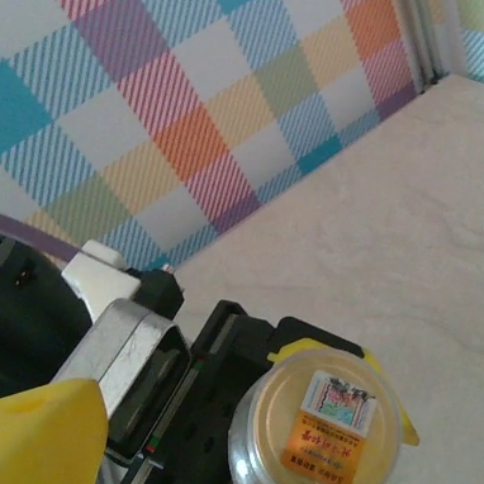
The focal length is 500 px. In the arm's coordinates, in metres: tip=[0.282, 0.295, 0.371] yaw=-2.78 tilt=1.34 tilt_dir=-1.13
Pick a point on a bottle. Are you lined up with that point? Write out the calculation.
Bottle: at (314, 430)
Spot straight below the gripper: below the picture
Error right in the picture ≈ -0.016 m
Error up in the picture ≈ 0.021 m
Picture right, in the arm's axes = (cos(yaw), sin(yaw)) = (cos(-2.78), sin(-2.78)) = (-0.935, -0.354)
Picture up, in the arm's axes = (-sin(yaw), cos(yaw)) = (0.354, -0.935)
Move = error right × picture right + error up × picture up = -0.016 × (-0.935, -0.354) + 0.021 × (0.354, -0.935) = (0.022, -0.014) m
Goal = tip + move = (0.282, 0.295) + (0.022, -0.014) = (0.304, 0.281) m
Length of the move = √(0.022² + (-0.014)²) = 0.026 m
Lined up (within 0.02 m)? 0.026 ≥ 0.02, so no
